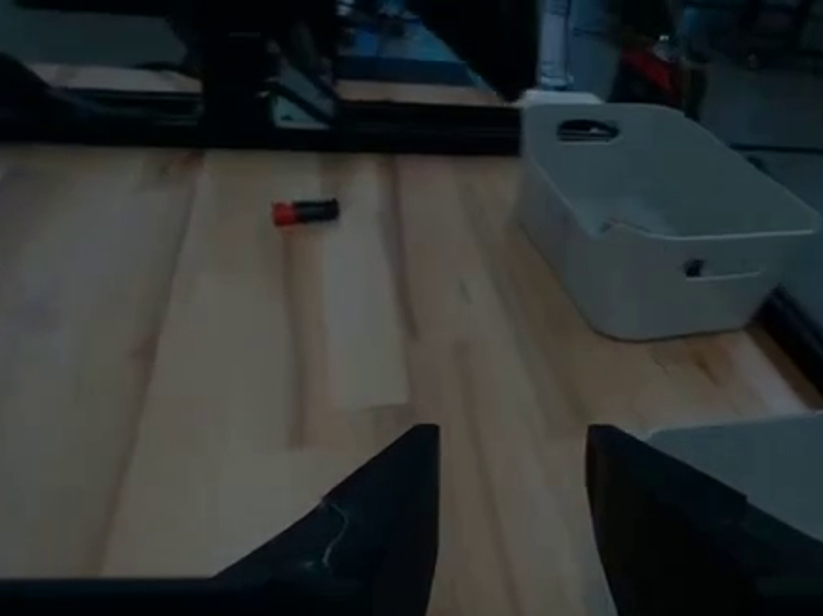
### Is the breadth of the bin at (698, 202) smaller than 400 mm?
Yes.

